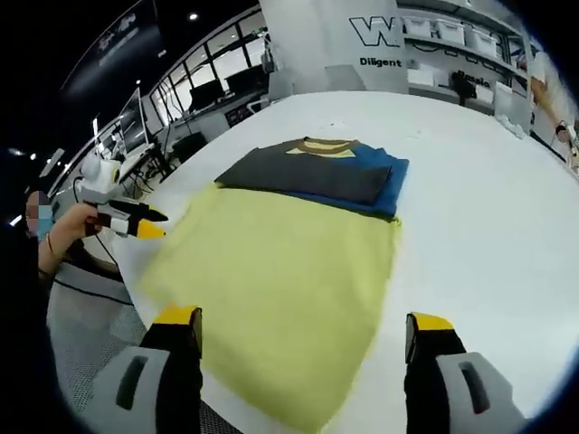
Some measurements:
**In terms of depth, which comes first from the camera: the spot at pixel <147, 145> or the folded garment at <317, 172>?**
the folded garment at <317, 172>

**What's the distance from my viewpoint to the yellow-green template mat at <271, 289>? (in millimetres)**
Estimated at 186 mm.

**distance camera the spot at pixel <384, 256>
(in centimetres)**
Depth: 18 cm.

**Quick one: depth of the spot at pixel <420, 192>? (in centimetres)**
23 cm or so.

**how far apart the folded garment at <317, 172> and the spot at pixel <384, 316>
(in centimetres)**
About 24 cm.

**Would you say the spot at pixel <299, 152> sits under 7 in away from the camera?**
No.

